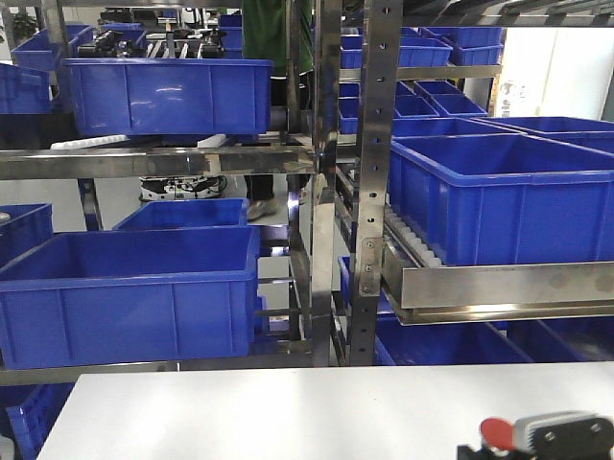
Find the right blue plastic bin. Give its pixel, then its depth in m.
(491, 198), 0.743 m
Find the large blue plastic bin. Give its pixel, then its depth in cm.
(138, 294), 84.7 cm
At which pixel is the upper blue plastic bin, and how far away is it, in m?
(110, 96), 1.112 m
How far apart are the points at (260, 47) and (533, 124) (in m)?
1.50
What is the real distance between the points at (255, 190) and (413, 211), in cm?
187.4
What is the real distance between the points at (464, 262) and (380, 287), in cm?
19.0
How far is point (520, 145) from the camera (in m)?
1.15
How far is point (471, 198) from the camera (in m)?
0.74
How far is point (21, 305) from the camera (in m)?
0.84
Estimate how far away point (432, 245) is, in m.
0.87
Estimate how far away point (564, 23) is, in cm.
145.2
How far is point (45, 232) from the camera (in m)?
1.45
